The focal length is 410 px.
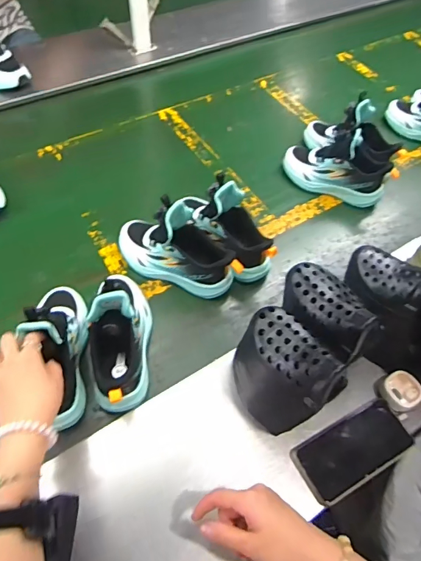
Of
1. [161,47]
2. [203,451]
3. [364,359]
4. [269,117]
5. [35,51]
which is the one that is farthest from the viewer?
[35,51]

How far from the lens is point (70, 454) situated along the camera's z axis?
55.2cm

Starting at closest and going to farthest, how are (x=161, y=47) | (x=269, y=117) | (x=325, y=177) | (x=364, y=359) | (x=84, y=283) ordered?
(x=364, y=359)
(x=84, y=283)
(x=325, y=177)
(x=269, y=117)
(x=161, y=47)

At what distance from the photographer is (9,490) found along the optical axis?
1.240 feet

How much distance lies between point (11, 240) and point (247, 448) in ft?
1.749

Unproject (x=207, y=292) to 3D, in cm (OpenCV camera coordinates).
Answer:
(-0.5, 2.0, 66.8)

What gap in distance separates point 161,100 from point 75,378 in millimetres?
940

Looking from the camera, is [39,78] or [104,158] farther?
[39,78]

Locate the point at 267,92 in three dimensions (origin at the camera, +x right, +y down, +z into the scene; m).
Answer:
(0.148, -0.485, 1.043)

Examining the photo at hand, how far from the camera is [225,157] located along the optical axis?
923 millimetres

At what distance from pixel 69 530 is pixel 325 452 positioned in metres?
0.317

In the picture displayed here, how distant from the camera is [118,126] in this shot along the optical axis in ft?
3.026

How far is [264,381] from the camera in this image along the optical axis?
1.627 ft

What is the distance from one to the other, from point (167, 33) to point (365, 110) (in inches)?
24.02

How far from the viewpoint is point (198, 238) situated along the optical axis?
2.187ft

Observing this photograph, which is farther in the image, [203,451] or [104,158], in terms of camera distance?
[104,158]

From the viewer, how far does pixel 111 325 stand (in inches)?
21.77

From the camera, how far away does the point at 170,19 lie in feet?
3.927

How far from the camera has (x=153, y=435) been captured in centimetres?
57.8

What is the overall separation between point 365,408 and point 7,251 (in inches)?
24.96

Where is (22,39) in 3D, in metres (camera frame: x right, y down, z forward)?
(-0.575, -0.740, 1.241)

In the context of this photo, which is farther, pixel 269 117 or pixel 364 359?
pixel 269 117

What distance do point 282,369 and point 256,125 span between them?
2.271ft
